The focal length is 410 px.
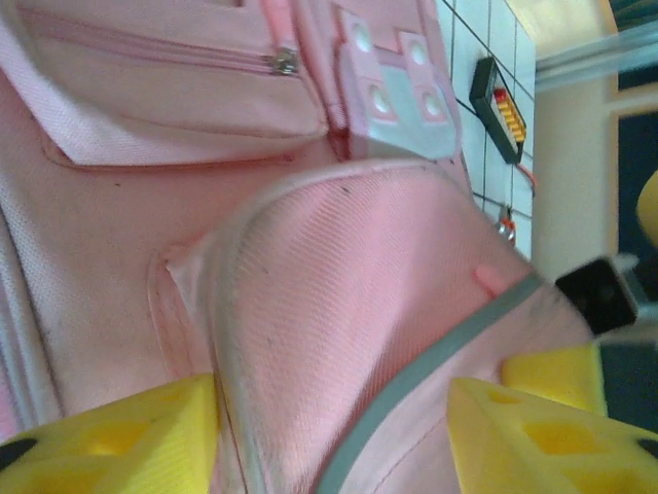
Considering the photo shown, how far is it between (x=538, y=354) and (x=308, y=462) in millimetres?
123

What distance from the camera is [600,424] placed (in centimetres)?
6.6

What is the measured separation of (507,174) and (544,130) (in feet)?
0.711

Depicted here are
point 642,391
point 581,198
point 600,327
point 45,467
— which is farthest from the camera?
point 581,198

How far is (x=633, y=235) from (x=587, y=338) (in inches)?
20.85

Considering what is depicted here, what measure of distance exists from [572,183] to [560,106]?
0.143 metres

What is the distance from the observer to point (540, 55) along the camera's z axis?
0.701m

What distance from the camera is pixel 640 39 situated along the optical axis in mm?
627

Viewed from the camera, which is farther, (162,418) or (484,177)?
(484,177)

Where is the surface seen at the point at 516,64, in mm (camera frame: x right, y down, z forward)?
(290, -283, 617)

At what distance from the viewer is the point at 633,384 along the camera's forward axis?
169 mm

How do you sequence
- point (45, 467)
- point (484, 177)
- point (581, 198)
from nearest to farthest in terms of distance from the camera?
point (45, 467)
point (484, 177)
point (581, 198)

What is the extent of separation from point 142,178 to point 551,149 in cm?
75.4

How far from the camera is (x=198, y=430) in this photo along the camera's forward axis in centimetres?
7.9

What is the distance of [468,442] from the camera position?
75mm

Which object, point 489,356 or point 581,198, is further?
point 581,198

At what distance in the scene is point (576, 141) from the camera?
2.265 feet

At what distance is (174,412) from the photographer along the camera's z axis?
7.1 centimetres

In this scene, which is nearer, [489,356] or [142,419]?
[142,419]

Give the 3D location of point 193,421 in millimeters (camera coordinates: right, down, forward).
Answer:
(-25, 33, 77)

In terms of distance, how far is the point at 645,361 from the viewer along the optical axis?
176 mm

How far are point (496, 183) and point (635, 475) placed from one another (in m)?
0.548

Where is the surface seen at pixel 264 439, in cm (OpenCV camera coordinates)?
(-1.5, 4.6, 9.8)
